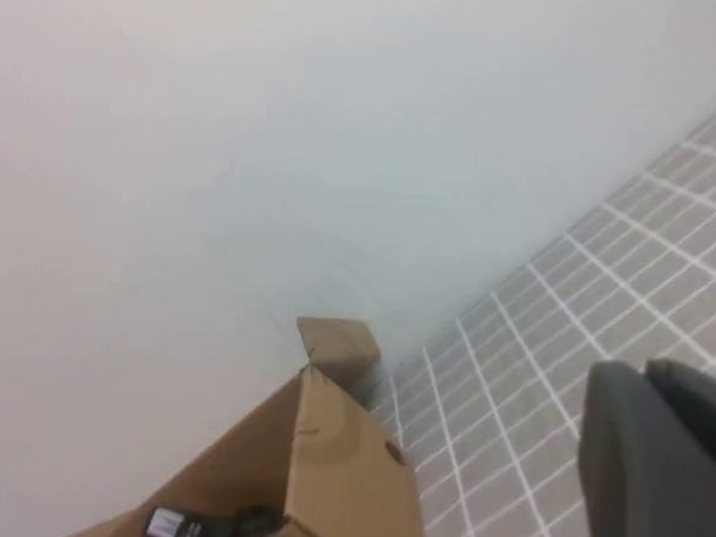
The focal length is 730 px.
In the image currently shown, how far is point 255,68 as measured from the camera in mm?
700

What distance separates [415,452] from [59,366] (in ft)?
1.344

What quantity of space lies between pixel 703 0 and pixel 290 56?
1.300 ft

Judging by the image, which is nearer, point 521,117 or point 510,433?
point 510,433

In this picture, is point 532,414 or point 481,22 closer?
point 532,414

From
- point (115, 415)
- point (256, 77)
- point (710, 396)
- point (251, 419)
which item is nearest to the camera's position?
point (710, 396)

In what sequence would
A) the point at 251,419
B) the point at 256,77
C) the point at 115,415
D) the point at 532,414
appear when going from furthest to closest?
the point at 115,415
the point at 256,77
the point at 251,419
the point at 532,414

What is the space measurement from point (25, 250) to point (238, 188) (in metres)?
0.227

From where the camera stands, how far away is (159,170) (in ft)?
2.387

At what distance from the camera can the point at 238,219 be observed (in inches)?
29.59

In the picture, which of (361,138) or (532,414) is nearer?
(532,414)

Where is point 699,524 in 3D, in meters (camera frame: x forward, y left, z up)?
(0.068, -0.031, -0.023)

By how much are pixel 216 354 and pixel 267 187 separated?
19.6 centimetres

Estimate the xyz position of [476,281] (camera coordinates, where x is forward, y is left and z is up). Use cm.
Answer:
(78.6, -12.7, -1.4)

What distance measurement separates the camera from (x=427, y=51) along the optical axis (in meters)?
0.708

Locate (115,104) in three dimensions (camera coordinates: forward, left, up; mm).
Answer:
(701, 230, 156)

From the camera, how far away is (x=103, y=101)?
0.700 meters

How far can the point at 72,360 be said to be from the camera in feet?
2.599

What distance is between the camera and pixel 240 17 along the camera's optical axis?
68.2 centimetres

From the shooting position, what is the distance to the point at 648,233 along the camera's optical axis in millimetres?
640

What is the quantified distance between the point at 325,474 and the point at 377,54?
1.360 feet

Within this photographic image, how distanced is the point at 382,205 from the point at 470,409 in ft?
0.785

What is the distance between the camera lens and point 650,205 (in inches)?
26.80
